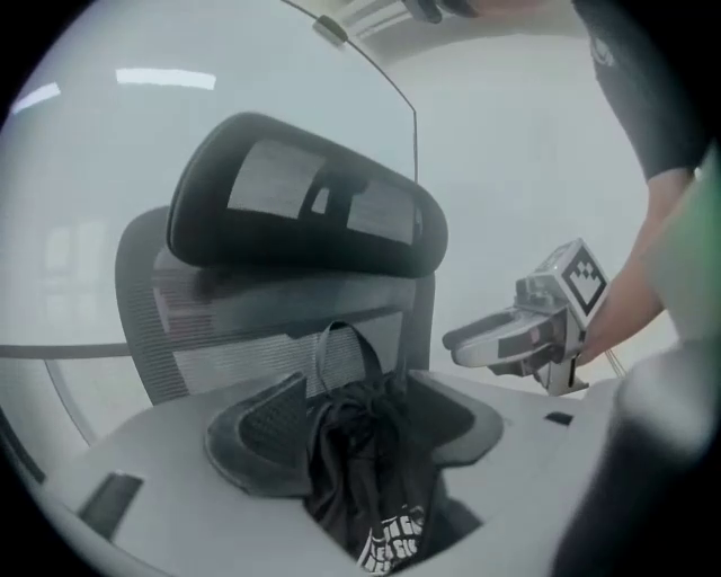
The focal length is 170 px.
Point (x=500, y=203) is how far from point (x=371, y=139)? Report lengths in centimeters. 51.4 cm.
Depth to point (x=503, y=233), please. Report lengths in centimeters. 48.8 cm.
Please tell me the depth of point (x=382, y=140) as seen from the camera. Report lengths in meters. 0.439 m.
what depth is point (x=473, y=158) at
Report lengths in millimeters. 526 mm.
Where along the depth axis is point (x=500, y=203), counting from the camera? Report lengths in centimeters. 48.9 cm.
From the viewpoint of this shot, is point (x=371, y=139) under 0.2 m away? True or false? False.
